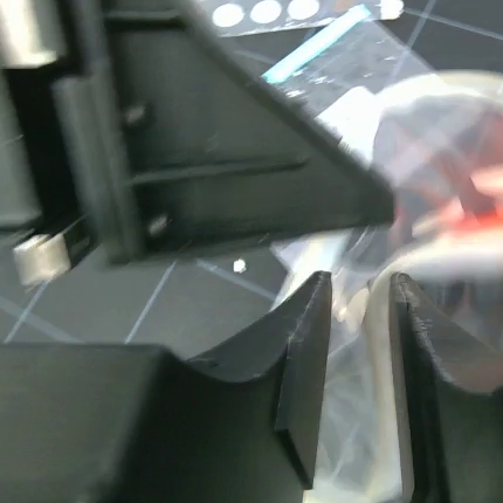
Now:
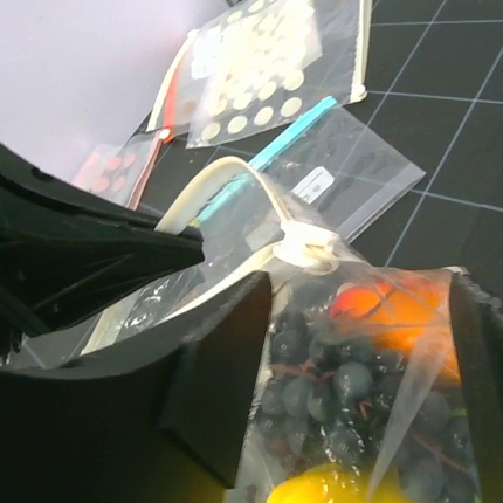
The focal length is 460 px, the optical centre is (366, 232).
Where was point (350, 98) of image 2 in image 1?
[381, 13]
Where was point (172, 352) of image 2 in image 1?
on the gripper
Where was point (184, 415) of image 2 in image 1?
on the gripper
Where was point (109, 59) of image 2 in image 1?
out of view
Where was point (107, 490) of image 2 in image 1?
on the gripper
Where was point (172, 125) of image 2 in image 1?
out of view
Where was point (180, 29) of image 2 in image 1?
out of view
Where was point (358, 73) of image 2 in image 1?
out of view
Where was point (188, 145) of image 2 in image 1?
hidden
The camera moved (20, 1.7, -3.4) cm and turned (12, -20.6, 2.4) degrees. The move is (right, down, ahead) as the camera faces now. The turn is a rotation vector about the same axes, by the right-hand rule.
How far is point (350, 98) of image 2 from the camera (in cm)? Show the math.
Same point in image 1: (381, 13)
Lens distortion: small
Without the rotation = (381, 13) rotated by (-12, 20.6, -2.4) degrees = (541, 107)
Disparity in x = 541 - 350 = 191 px
Pixels from centre = 541 - 366 = 175 px
Depth = (focal length × move right - pixels from centre × move ahead) / disparity = (460 × 20 - 175 × (-3.4)) / 191 = (9200 - (-595)) / 191 = 9795 / 191 = 51.3 cm
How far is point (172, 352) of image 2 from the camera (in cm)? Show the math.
Same point in image 1: it moves with the camera, so can't triangulate
Estimated depth ≈ 8.0 cm
